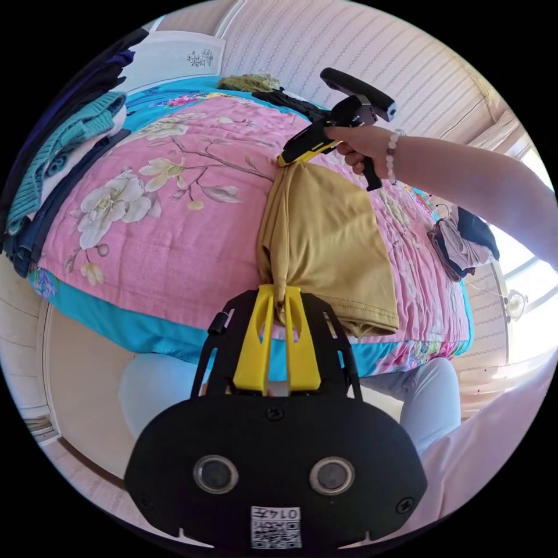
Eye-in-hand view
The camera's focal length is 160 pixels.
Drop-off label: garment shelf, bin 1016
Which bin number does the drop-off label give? Bin 1016
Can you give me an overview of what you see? A fisheye view shows a bed with a pink floral cover and blue edges, with clothes placed around it. A tan, shiny piece of fabric lies in the middle, held by a black and yellow gripper in a person's hand, while another gripper with yellow fingers is in the foreground. The walls are pale and patterned, and light comes in from the right.
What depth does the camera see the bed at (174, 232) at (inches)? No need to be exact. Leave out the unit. 7
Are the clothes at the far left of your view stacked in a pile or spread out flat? They are stacked in a pile.
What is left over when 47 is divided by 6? The remainder is 5, since 6 times 7 is 42.
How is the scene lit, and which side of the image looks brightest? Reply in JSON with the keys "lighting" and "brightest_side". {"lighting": "bright daylight", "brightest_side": "right"}
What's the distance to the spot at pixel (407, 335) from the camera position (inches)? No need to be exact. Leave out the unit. 11
